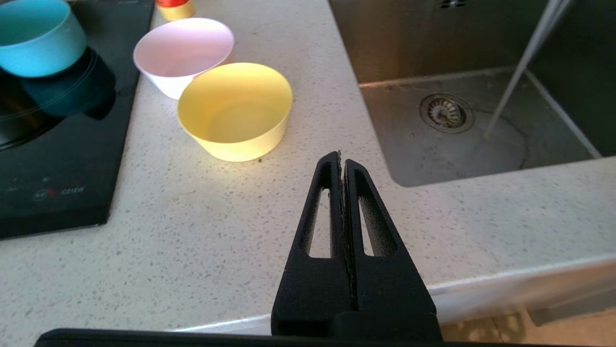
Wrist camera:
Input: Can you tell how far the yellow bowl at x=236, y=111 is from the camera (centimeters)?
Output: Close to 37.7 centimeters.
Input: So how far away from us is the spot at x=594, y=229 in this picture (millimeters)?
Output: The camera is 294 millimeters from the spot at x=594, y=229.
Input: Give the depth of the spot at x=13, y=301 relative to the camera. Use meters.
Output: It's 0.275 meters away.
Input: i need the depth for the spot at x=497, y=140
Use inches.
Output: That's 23.9 inches.
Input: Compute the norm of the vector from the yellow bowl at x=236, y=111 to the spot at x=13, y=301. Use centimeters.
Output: Approximately 27.7 centimeters.
